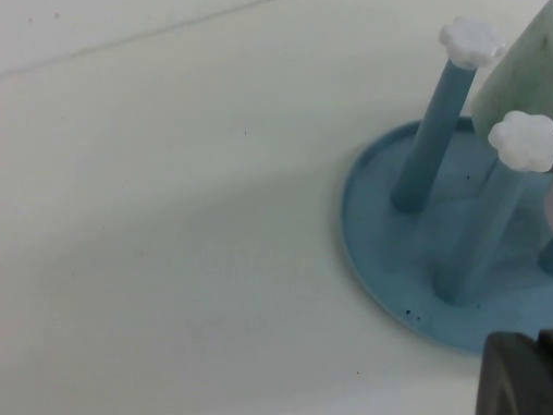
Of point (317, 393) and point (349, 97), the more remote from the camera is point (349, 97).
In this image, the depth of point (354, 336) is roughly 16.0 inches.
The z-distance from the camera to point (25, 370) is 15.4 inches.
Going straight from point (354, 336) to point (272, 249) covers 3.2 inches.
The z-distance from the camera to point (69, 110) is 20.6 inches.
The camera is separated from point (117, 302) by 16.5 inches.
